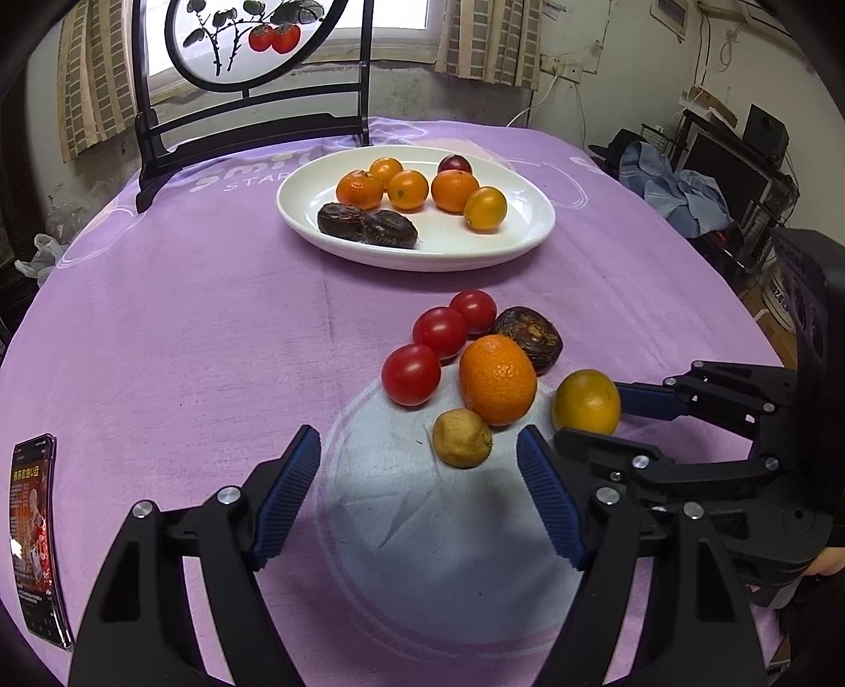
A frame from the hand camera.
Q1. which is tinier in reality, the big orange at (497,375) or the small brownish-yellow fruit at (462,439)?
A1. small brownish-yellow fruit

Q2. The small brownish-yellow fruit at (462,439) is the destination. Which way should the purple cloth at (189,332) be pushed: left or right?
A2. right

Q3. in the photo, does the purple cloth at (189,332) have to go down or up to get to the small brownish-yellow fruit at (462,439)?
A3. down

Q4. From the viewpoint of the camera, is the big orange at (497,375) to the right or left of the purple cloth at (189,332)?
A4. right

